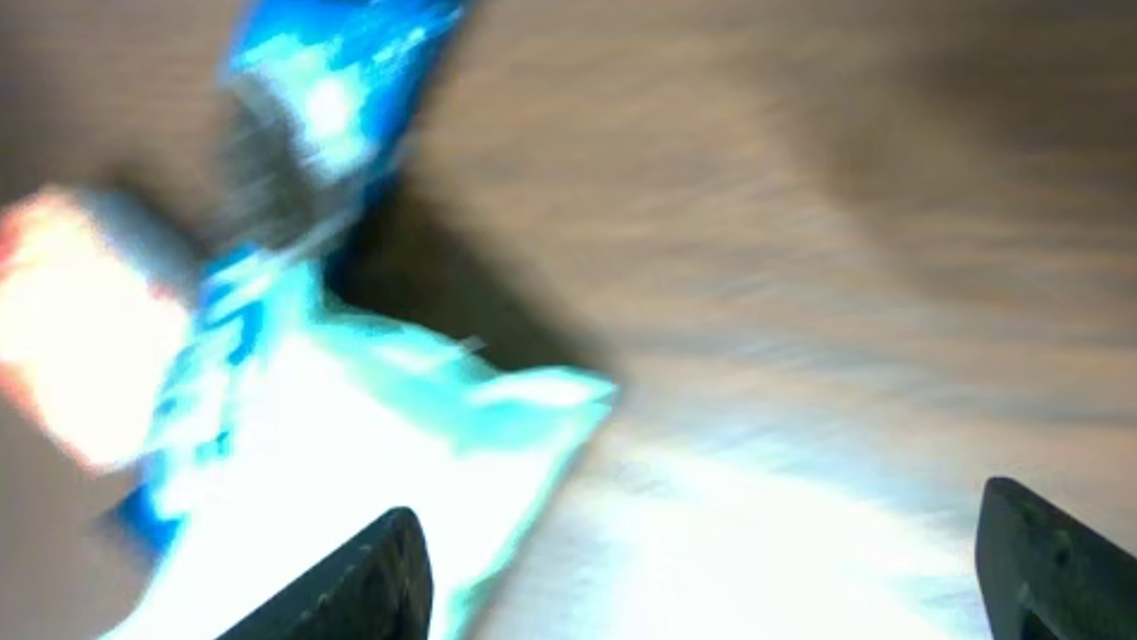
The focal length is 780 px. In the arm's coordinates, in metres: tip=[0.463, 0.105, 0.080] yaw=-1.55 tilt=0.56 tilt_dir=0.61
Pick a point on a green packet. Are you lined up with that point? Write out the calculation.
Green packet: pixel (388, 423)
Spot straight below the gripper: (807, 438)
Error right in the picture ≈ -0.098 m
Error up in the picture ≈ 0.001 m
Picture right, in the arm's axes = (cos(yaw), sin(yaw)) = (cos(-1.55), sin(-1.55)) = (0.021, -1.000)
Picture up, in the arm's axes = (-sin(yaw), cos(yaw)) = (1.000, 0.021)
Move = error right × picture right + error up × picture up = -0.098 × (0.021, -1.000) + 0.001 × (1.000, 0.021) = (-0.001, 0.098) m
New position = tip + move = (0.463, 0.105) + (-0.001, 0.098) = (0.462, 0.203) m
Length of the move = √((-0.001)² + 0.098²) = 0.098 m
Lined up (within 0.02 m)? 0.098 ≥ 0.02, so no
